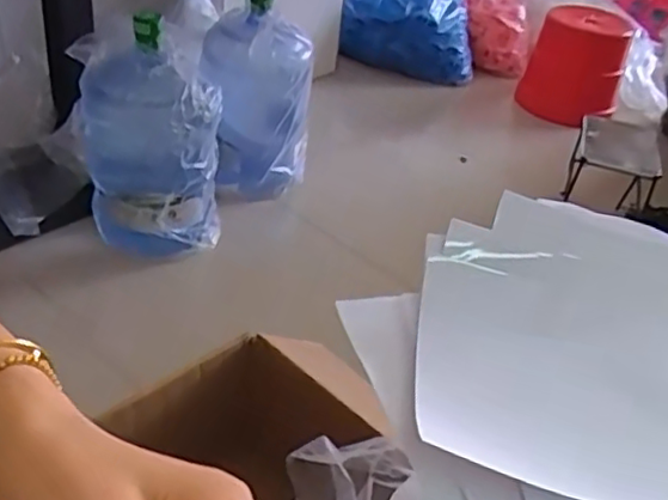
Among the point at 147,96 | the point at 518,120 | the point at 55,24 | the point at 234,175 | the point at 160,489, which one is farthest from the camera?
the point at 518,120

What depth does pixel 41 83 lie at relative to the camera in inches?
62.74

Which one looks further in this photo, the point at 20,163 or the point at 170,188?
the point at 20,163

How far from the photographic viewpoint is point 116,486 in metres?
0.233

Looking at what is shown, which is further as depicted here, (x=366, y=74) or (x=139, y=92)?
(x=366, y=74)

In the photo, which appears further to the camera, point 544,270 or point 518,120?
point 518,120

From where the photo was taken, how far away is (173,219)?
1.462 meters

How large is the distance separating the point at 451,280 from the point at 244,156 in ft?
4.553

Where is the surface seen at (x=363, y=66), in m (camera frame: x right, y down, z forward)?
(0.100, -0.617, 2.450)

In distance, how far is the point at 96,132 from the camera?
1.399 metres

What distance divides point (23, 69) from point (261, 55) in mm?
521

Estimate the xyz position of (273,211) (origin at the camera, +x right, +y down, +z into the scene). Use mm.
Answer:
(-156, -99, 1857)

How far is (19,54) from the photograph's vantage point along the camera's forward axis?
1.579 metres

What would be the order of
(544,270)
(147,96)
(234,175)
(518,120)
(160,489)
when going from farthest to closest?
1. (518,120)
2. (234,175)
3. (147,96)
4. (544,270)
5. (160,489)

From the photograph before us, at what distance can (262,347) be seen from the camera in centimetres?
103.0

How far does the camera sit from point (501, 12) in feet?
8.275

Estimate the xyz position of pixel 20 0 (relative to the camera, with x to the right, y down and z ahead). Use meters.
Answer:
(-0.653, -0.520, 1.515)

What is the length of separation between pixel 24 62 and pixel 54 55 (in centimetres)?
8.4

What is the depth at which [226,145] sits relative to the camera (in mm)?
1746

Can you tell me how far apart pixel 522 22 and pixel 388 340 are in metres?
2.378

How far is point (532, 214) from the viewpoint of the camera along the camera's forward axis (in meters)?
0.407

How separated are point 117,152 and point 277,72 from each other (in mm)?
421

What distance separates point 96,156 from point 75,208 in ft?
0.738
